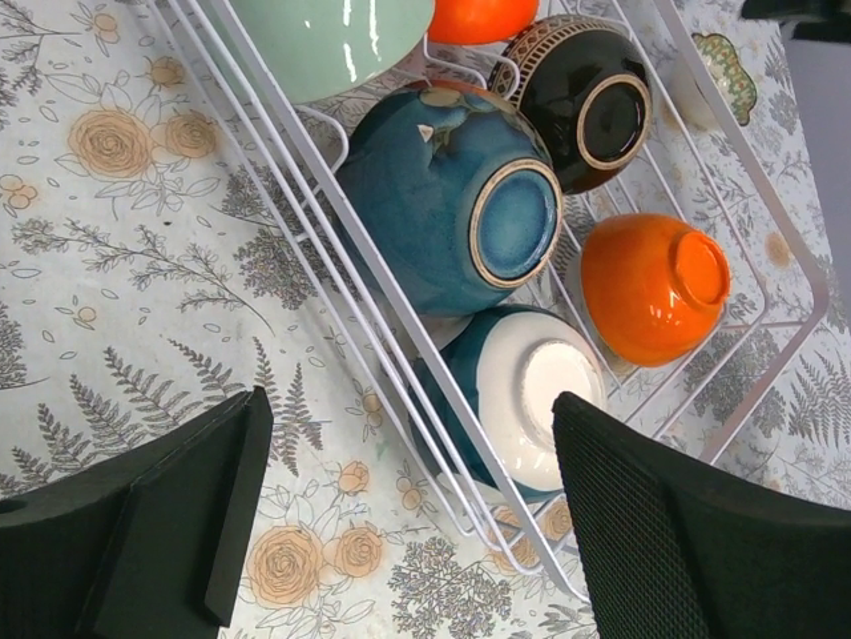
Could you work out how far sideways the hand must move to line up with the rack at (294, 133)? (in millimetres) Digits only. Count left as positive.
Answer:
46
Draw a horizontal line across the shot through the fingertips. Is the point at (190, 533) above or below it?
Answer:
below
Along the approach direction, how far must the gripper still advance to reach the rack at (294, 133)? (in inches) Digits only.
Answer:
4.7
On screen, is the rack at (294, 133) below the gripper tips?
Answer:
no
